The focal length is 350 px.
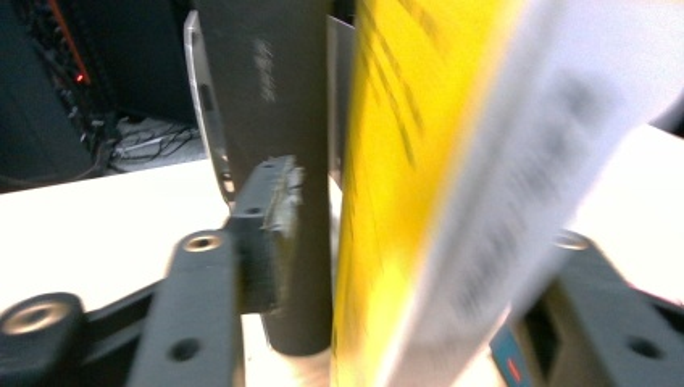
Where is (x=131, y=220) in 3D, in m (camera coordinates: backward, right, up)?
(-0.305, -0.184, -0.023)

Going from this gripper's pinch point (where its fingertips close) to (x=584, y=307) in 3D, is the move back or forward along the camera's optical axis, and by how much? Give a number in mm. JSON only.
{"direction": "back", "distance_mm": 54}

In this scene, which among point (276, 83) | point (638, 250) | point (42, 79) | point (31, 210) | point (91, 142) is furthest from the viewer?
point (91, 142)

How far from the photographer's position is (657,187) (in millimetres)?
342

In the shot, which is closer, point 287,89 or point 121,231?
point 287,89

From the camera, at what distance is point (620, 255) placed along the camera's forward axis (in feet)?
0.89

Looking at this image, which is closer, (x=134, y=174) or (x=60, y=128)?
(x=134, y=174)

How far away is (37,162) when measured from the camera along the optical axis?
47.78 inches

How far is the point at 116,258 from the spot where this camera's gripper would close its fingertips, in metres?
0.25

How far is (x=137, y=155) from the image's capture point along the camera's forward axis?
1.61 m

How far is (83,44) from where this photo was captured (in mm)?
1548

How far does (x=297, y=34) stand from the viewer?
0.11 metres

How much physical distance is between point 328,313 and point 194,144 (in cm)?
168.8

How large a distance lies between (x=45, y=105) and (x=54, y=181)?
0.907 feet

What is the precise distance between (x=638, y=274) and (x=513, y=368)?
5.80 inches

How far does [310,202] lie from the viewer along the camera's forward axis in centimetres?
14.2

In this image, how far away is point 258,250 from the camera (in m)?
0.08

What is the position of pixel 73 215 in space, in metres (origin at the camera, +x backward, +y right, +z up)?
(-0.310, -0.240, -0.019)

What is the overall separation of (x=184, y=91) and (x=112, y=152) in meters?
0.44

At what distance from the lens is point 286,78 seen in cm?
11.6

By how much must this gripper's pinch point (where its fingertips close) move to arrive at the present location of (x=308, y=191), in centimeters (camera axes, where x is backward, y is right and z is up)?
(-2.6, -2.3, 0.3)

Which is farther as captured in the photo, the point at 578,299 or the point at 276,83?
the point at 276,83

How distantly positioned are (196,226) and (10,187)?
134.0cm

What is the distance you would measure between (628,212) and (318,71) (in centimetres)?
33.4

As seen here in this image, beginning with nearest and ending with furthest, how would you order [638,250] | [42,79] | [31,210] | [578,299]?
[578,299]
[638,250]
[31,210]
[42,79]

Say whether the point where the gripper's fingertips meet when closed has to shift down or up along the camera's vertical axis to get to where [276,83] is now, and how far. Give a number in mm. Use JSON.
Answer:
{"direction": "up", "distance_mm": 39}

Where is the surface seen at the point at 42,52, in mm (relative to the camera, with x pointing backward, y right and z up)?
(-1299, -1118, 529)
